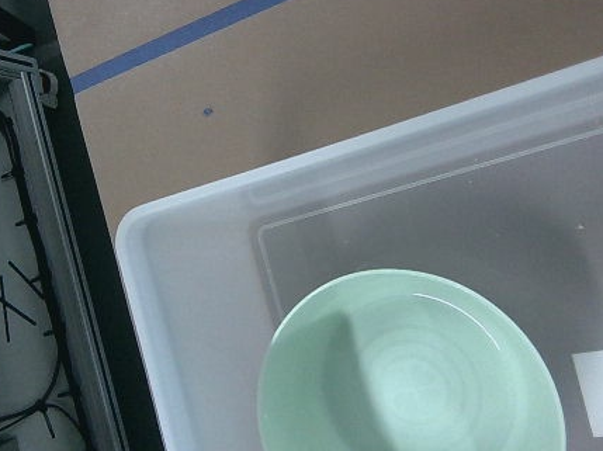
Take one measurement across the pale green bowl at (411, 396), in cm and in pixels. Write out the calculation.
True span ~ 11.9 cm
Edge pixels: (259, 388), (555, 388)
Span in pixels = 555 - 259 = 296 px
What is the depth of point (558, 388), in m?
0.278
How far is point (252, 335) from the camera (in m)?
0.331
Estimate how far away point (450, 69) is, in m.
0.299
